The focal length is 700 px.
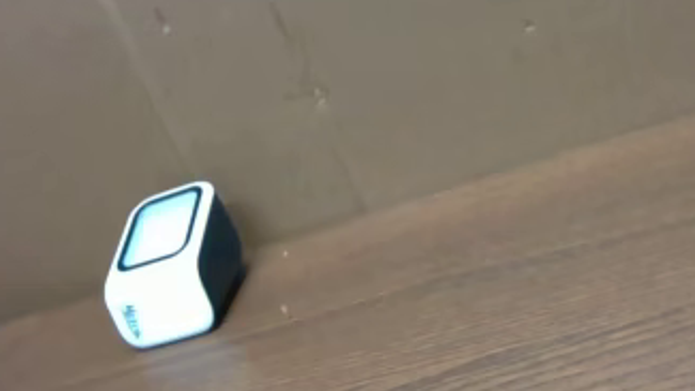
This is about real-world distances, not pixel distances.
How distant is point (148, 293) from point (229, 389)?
12.4cm

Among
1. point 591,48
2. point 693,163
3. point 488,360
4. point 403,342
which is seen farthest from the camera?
point 591,48

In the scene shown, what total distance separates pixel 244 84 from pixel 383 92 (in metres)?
0.125

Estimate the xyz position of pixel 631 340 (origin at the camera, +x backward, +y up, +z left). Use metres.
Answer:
(-0.359, -0.078, -0.153)

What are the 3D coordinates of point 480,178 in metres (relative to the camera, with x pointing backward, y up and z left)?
(-0.626, 0.016, -0.122)

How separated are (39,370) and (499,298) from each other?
0.436m

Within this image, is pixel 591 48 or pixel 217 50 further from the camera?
pixel 217 50

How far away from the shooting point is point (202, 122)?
65.9cm

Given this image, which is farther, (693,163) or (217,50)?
(217,50)

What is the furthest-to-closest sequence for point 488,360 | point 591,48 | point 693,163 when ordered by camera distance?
point 591,48, point 693,163, point 488,360

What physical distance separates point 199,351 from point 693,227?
0.373 meters

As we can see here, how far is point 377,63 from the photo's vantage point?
0.601 meters

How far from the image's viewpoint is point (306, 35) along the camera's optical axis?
0.602 meters

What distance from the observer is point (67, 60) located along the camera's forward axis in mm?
657

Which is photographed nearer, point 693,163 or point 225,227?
point 693,163

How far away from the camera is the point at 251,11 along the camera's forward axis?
23.72 inches

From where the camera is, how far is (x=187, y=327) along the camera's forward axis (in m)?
0.572

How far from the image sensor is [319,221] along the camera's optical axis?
0.683 meters

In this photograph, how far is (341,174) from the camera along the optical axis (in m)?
0.656

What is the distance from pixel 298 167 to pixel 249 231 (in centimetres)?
9.1

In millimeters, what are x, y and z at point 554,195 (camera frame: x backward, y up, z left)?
(-538, 0, -165)

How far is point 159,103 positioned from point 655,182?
0.438 m

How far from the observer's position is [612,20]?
546 millimetres
